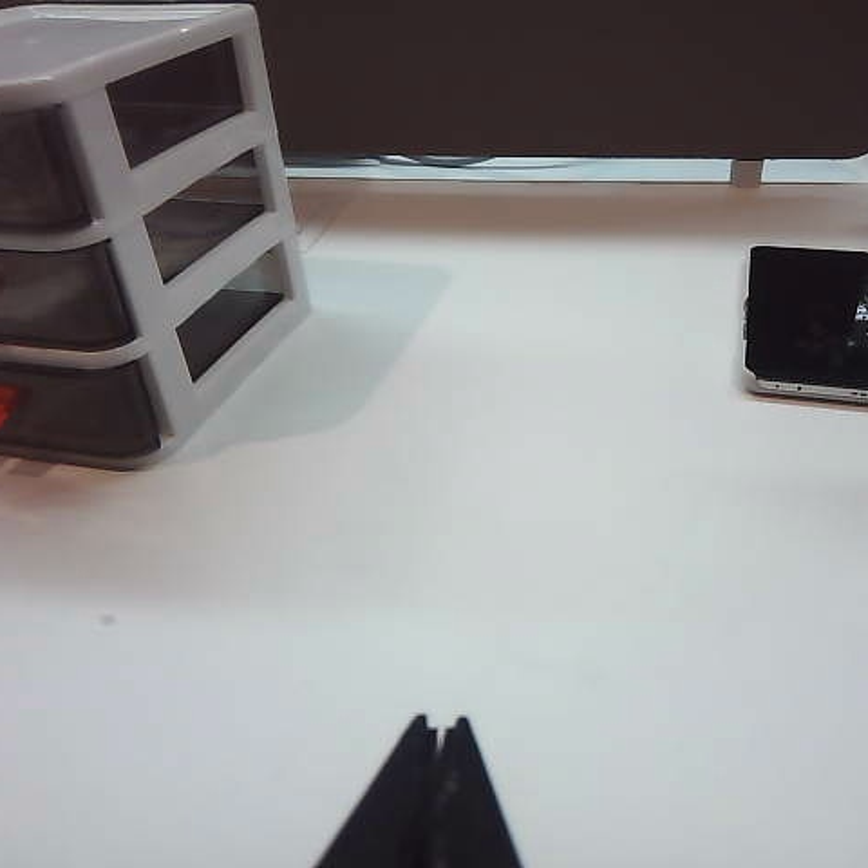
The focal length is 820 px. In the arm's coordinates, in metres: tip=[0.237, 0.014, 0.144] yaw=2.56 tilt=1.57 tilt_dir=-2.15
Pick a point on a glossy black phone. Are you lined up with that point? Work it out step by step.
Glossy black phone: at (827, 322)
Going straight down, the gripper lands: below the picture
Offset right in the picture ≈ 0.161 m
Offset up in the picture ≈ 0.337 m
Picture right, in the arm's axes = (cos(yaw), sin(yaw)) = (cos(2.56), sin(2.56)) = (-0.836, 0.549)
Picture up, in the arm's axes = (-sin(yaw), cos(yaw)) = (-0.549, -0.836)
Move = offset right × picture right + offset up × picture up = 0.161 × (-0.836, 0.549) + 0.337 × (-0.549, -0.836) = (-0.320, -0.193) m
Goal = tip + move = (0.237, 0.014) + (-0.320, -0.193) = (-0.083, -0.179) m
Length of the move = √((-0.320)² + (-0.193)²) = 0.374 m
Lined up (within 0.02 m)? 0.374 ≥ 0.02, so no
